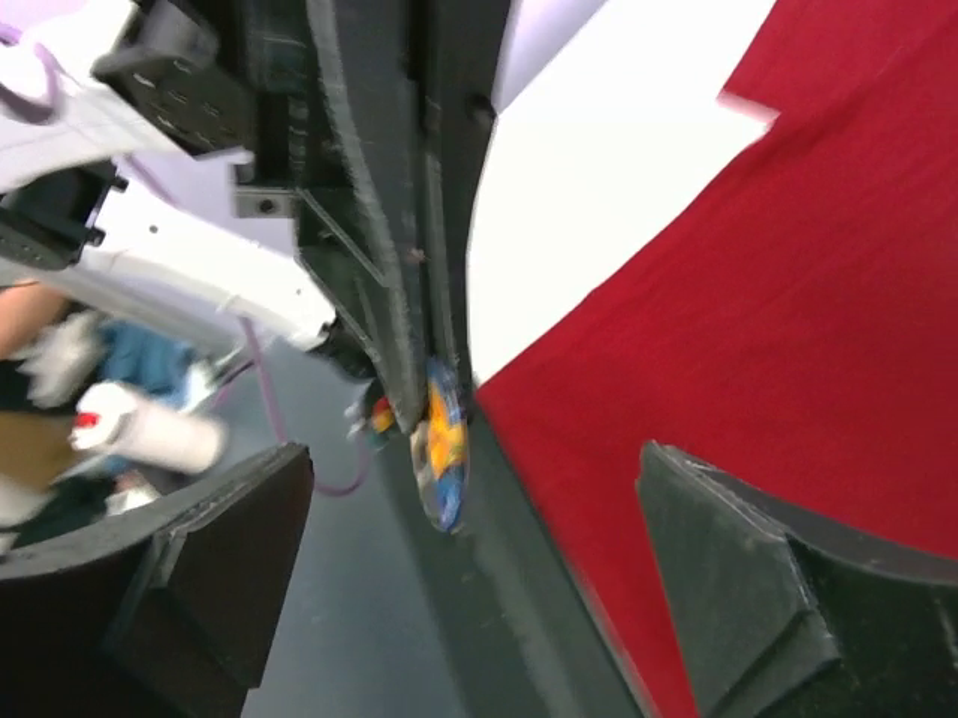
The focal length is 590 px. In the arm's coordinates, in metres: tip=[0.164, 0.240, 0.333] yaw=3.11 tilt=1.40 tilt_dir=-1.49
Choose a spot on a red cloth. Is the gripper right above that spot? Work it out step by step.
Red cloth: pixel (776, 337)
Where the gripper would land: (464, 430)
Gap right in the picture: about 0.064 m
Gap up in the picture: about 0.166 m
Picture right, in the arm's axes = (cos(yaw), sin(yaw)) = (cos(3.11), sin(3.11)) = (-1.000, 0.032)
Picture up, in the arm's axes = (-sin(yaw), cos(yaw)) = (-0.032, -1.000)
Move = gap right * picture right + gap up * picture up = 0.064 * (-1.000, 0.032) + 0.166 * (-0.032, -1.000) = (-0.069, -0.164) m
New position = tip + move = (0.164, 0.240) + (-0.069, -0.164) = (0.095, 0.076) m
Distance to move = sqrt((-0.069)^2 + (-0.164)^2) = 0.178 m
Lined up (within 0.02 m)? 0.178 >= 0.02, so no
